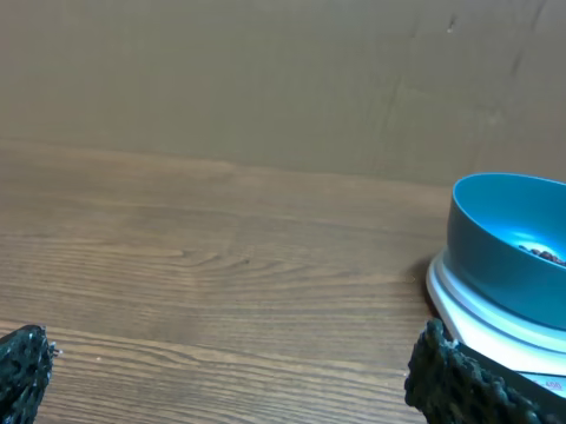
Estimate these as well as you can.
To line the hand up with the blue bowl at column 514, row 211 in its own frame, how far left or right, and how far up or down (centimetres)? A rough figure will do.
The alignment correction needed for the blue bowl at column 514, row 211 in the end effector's frame is 28 cm to the right and 10 cm down.
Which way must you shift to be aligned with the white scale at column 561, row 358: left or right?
Right, as far as I can tell.
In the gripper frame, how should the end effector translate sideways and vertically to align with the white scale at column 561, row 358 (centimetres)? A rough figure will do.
It's 24 cm to the right and 15 cm down.
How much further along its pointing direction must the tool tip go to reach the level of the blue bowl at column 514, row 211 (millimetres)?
I'd say 277 mm.
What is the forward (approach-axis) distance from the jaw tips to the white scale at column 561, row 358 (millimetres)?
About 138 mm.
